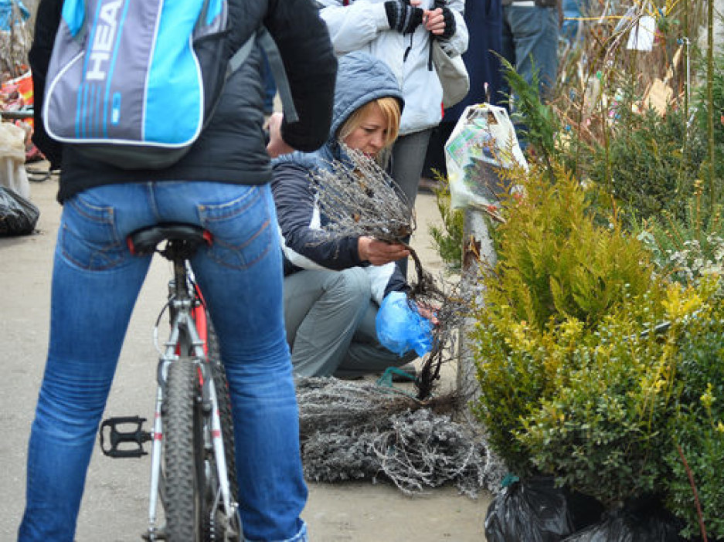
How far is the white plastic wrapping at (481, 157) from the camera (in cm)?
787.5
